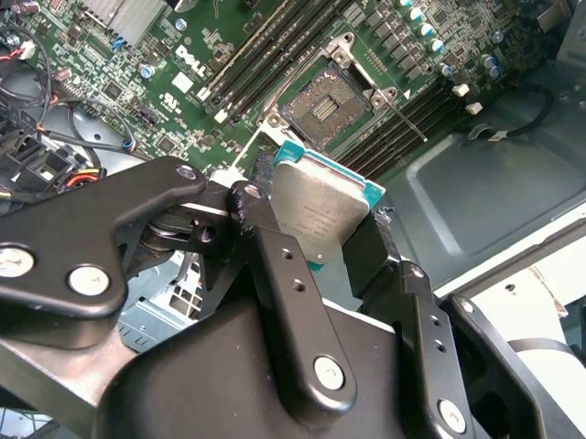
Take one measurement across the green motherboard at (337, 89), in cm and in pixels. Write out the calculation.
True span ≈ 35.6 cm
Endpoints: (59, 89), (502, 89)
Apparent span = 502 − 59 = 443 px
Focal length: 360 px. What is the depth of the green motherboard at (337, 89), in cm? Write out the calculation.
Depth = focal length × true span / apparent span = 360 × 35.6 / 443 = 28.9 cm
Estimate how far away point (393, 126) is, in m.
0.305
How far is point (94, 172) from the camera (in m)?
0.296
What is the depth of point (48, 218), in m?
0.068
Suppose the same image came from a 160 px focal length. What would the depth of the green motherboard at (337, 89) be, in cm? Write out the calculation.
Depth = focal length × true span / apparent span = 160 × 35.6 / 443 = 12.9 cm
